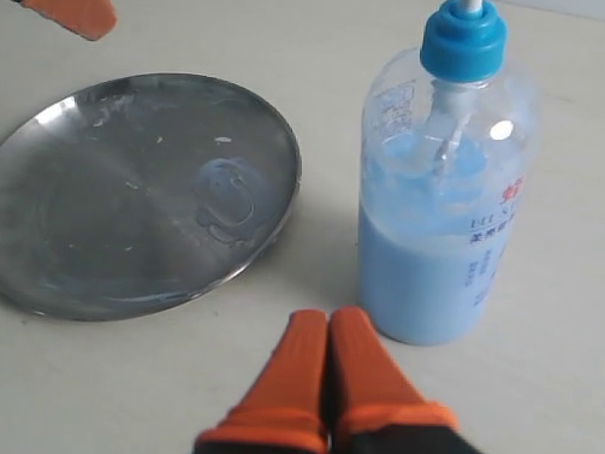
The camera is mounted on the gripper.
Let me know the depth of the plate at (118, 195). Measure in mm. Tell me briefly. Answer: The plate at (118, 195) is at a depth of 479 mm.
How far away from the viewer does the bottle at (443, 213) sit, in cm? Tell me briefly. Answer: The bottle at (443, 213) sits 28.3 cm from the camera.
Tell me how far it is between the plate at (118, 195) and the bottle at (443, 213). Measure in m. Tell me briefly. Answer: Going straight from the plate at (118, 195) to the bottle at (443, 213) covers 0.291 m.
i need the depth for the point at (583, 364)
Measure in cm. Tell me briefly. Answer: Measured from the camera, the point at (583, 364) is 37.8 cm away.
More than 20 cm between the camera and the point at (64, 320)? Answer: yes
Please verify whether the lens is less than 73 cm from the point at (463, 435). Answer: yes
